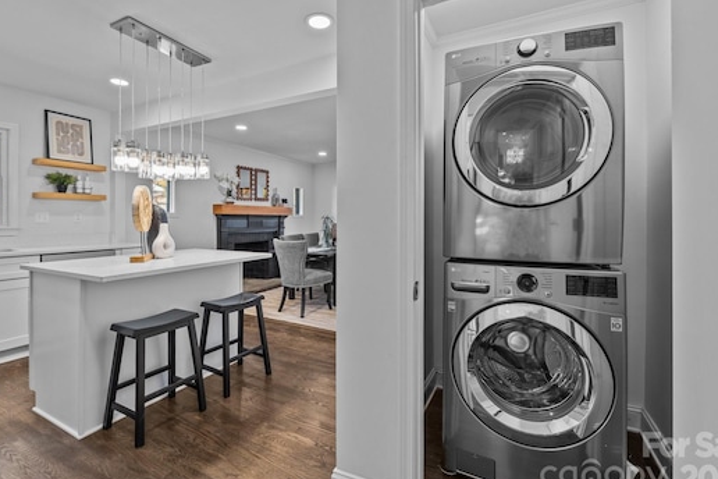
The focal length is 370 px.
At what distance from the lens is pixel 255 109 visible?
3.25 metres

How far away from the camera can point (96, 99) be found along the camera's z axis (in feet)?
12.2

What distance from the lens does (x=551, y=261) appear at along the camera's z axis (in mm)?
1511

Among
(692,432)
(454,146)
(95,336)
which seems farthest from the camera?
(95,336)

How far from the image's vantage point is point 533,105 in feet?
5.09

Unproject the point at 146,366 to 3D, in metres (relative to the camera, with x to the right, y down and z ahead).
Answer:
(-1.35, 0.80, 2.32)

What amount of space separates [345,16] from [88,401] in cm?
236

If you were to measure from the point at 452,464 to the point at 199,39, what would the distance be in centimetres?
297

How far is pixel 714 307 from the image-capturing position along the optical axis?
25.1 inches

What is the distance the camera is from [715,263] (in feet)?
2.05

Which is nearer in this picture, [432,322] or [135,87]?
[432,322]

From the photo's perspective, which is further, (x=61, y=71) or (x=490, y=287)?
(x=61, y=71)

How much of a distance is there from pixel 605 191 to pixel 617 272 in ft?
1.00

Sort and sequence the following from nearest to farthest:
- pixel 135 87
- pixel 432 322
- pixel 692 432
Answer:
pixel 692 432, pixel 432 322, pixel 135 87

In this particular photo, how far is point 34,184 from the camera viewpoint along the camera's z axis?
353 centimetres

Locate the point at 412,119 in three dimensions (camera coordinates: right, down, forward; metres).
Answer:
(0.20, -0.45, 1.36)

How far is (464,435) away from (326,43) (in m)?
2.59

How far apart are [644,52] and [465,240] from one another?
150 centimetres

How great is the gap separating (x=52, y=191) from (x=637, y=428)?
204 inches

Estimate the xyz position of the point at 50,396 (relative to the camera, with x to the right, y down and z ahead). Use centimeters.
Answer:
(-180, 90, 211)

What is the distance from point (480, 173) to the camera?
1.58m

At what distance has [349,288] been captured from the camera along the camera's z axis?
58.6 inches

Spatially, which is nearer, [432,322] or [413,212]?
[413,212]
